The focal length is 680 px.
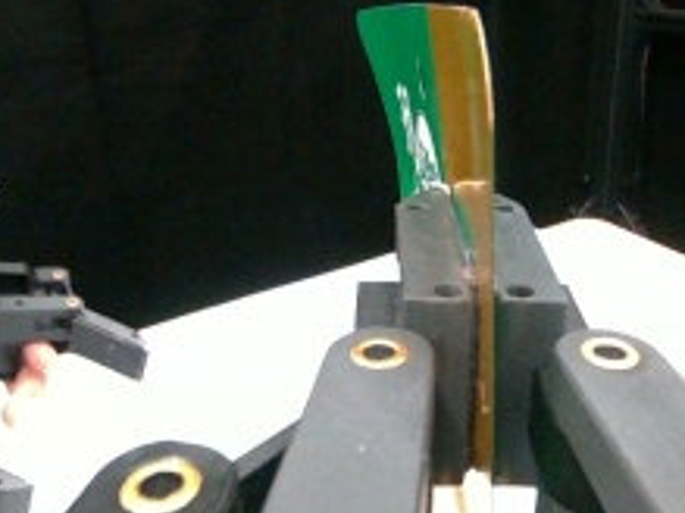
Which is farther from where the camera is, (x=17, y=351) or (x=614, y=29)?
(x=614, y=29)

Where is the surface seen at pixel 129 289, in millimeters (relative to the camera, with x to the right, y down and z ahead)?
(-360, 55, 1198)

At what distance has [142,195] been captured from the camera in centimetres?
114.9

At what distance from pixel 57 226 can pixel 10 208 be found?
0.238 feet

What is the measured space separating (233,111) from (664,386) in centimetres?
114.2

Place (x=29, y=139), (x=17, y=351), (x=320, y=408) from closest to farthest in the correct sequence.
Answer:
(x=320, y=408)
(x=17, y=351)
(x=29, y=139)

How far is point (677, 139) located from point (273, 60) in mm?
892

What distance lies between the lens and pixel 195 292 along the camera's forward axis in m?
1.254

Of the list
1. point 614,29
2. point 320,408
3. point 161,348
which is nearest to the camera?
point 320,408

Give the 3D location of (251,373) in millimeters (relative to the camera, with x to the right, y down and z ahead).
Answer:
(-59, 77, 462)

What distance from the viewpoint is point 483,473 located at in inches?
3.29

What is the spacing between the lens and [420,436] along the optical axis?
6.1cm

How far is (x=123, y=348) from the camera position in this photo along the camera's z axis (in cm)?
33.2

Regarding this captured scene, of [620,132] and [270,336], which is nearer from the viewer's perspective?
[270,336]

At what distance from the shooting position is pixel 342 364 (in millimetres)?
71

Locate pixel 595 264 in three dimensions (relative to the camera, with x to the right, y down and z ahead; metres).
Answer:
(0.216, 0.007, 0.566)

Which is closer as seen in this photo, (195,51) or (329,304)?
(329,304)

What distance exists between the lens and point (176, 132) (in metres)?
1.131

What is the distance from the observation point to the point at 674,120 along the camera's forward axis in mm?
1412

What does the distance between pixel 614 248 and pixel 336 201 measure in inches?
30.00

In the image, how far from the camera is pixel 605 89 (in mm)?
1407

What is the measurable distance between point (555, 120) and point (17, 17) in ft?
3.412

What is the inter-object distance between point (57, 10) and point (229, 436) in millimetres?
812
